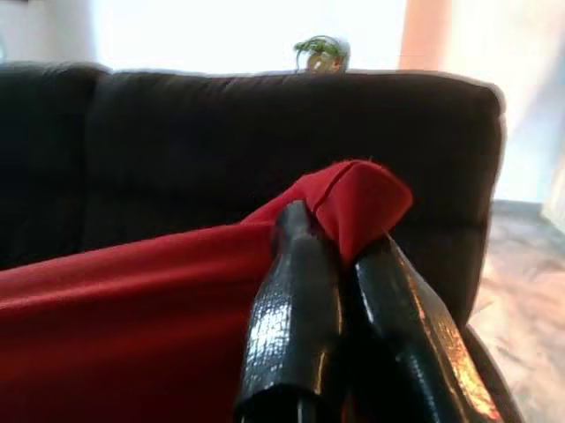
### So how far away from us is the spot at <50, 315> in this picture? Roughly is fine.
98 mm

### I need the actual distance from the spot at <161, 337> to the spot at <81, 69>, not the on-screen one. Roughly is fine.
845 mm

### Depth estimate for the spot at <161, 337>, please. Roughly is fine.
91 mm

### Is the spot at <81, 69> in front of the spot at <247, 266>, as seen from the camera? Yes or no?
no

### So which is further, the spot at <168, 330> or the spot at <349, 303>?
the spot at <168, 330>

